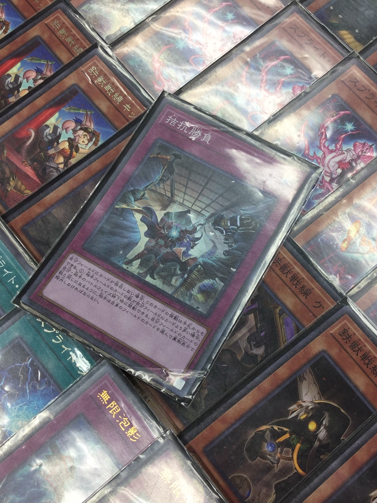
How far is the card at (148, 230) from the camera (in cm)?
19.3
